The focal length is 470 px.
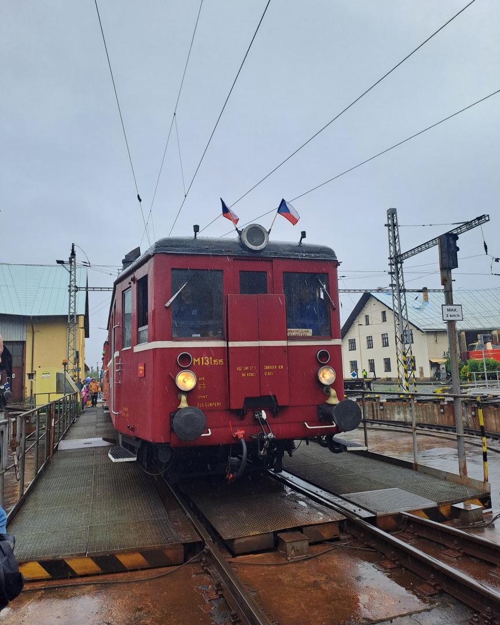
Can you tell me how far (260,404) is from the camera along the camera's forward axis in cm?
562

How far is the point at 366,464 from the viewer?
777 cm

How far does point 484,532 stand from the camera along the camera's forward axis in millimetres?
5219

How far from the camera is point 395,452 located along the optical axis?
1005 centimetres

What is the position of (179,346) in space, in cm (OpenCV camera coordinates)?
(-83, 40, 551)

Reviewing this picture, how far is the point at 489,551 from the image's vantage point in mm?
4250

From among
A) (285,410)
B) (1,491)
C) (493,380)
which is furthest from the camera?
(493,380)

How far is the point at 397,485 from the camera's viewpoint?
6.39 m

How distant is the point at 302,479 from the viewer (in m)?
7.04

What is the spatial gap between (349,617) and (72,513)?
11.2 ft

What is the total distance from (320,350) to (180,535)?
2.72 metres

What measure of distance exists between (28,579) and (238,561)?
1873mm

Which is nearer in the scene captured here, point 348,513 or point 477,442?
point 348,513

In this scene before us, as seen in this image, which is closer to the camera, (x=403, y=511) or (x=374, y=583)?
(x=374, y=583)

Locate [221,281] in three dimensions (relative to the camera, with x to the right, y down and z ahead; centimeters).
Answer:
(-35, -39, 587)

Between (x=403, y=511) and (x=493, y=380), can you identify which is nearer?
(x=403, y=511)

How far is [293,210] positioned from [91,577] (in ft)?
16.4

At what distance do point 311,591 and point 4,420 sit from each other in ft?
10.7

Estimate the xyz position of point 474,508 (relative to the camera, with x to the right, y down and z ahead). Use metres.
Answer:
(2.66, 2.32, 5.56)

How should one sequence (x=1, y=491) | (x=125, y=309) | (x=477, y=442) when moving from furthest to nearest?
1. (x=477, y=442)
2. (x=125, y=309)
3. (x=1, y=491)

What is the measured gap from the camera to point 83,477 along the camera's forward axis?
7.23m

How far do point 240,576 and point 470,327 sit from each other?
42.1 m

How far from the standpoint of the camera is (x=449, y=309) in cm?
669
